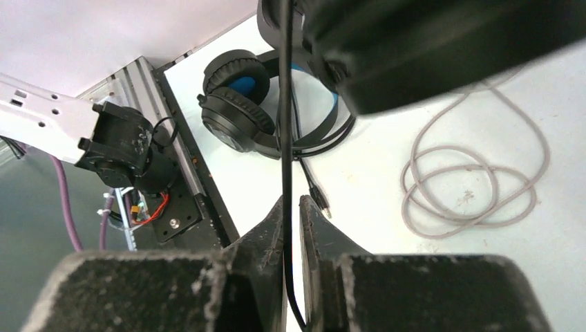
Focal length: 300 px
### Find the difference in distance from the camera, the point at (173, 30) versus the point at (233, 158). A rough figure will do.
Depth difference is 153 mm.

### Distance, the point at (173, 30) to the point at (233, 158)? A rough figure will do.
347 mm

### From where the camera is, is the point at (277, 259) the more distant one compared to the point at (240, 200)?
No.

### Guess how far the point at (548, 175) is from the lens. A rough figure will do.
Somewhere near 339 mm.

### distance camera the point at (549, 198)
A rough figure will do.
That's 329 mm.

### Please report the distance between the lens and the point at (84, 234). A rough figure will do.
I'd say 463 mm.

